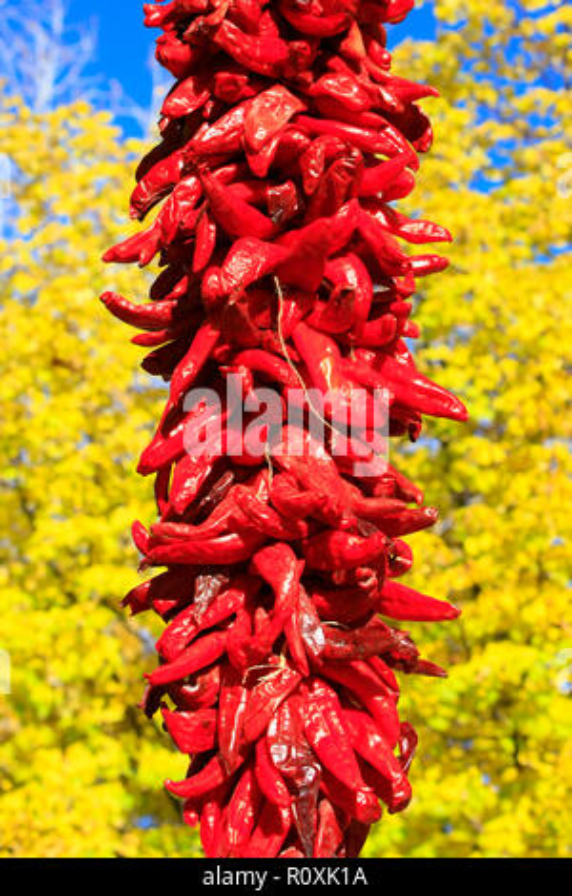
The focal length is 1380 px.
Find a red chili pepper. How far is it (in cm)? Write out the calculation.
Pixel: (231, 717)
Edges: (229, 773), (231, 666)
Span in the image = sqrt((231 - 229)**2 + (773 - 666)**2) = 107 px
Physical span ~ 9.5 cm
Depth = focal length * physical span / span in the image = 1380 * 9.5 / 107 = 122.5 cm
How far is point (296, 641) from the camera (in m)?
1.21
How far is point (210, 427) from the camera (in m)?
1.28
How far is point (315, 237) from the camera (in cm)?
122.0
